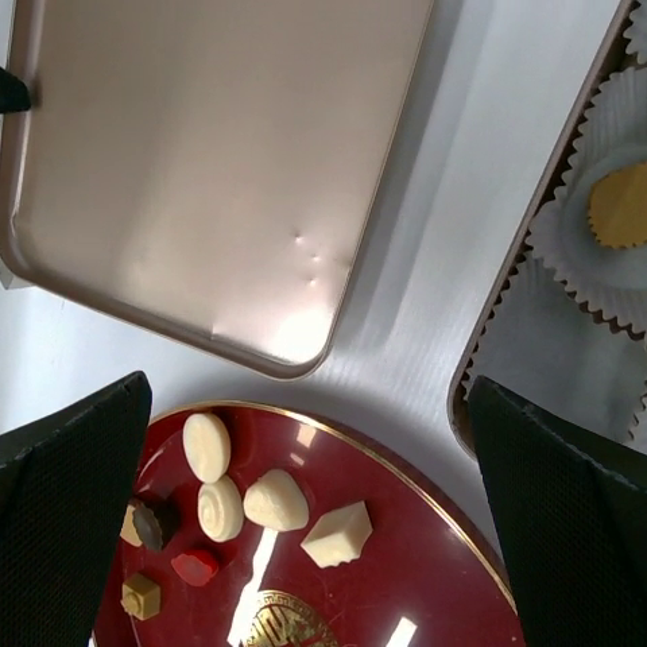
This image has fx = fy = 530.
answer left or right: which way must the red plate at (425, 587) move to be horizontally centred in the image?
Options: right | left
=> left
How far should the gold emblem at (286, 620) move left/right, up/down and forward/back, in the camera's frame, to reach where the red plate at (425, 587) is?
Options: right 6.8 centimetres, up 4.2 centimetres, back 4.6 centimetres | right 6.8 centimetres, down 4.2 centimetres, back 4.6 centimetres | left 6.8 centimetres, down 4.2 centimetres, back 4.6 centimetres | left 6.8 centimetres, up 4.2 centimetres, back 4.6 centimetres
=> right 6.8 centimetres, up 4.2 centimetres, back 4.6 centimetres
